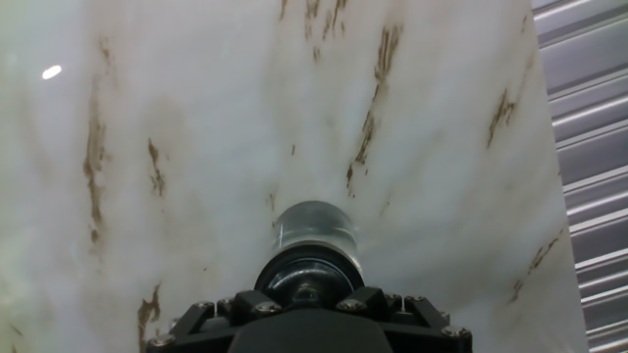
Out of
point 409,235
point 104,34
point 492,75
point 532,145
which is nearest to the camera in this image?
point 104,34

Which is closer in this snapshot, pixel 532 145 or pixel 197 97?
pixel 197 97

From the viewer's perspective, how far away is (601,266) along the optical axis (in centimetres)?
38.5

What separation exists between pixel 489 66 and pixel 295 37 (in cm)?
13.5

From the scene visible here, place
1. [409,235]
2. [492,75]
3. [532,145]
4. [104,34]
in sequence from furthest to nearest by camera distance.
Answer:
1. [409,235]
2. [532,145]
3. [492,75]
4. [104,34]

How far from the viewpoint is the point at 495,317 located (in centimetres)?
39.9

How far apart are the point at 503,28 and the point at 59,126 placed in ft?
1.030

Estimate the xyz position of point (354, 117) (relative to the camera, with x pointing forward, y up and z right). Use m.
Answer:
(0.320, 0.040, 0.027)

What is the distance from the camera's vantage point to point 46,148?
0.320m

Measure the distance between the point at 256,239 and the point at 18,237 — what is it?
185 mm

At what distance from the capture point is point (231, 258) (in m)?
0.364

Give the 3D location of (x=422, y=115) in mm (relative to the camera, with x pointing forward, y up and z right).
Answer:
(321, 42, 77)

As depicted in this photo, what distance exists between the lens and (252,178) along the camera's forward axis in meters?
0.336

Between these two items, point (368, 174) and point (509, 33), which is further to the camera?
point (368, 174)

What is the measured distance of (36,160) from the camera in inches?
12.74

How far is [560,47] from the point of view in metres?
0.307

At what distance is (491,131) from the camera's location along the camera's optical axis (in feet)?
1.077

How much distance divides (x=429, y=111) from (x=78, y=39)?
0.242 metres

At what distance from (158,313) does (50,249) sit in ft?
0.330

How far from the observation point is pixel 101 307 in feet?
1.238

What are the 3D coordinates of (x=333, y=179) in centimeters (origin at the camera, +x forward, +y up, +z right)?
(33.9, -0.6, 1.3)

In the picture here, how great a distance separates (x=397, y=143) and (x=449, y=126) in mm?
39

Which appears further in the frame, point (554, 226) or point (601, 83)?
point (554, 226)
